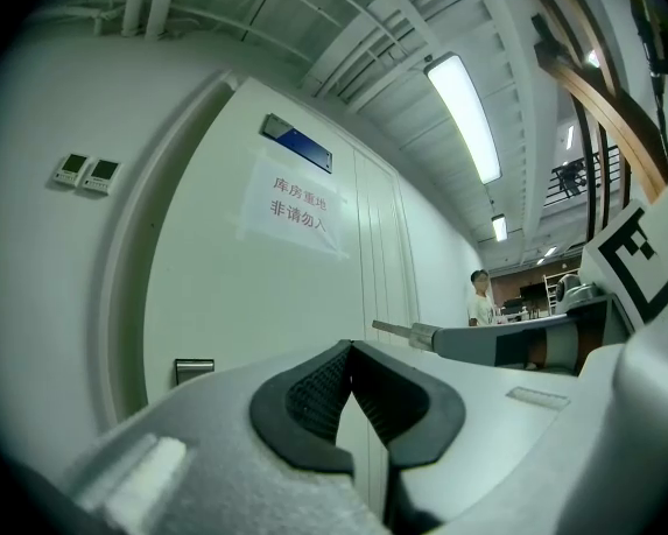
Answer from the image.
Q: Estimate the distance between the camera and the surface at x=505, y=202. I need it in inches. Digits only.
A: 68.9
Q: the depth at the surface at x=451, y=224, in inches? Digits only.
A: 69.7
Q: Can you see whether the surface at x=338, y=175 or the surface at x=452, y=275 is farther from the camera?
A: surface at x=452, y=275
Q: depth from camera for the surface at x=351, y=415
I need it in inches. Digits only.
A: 17.4
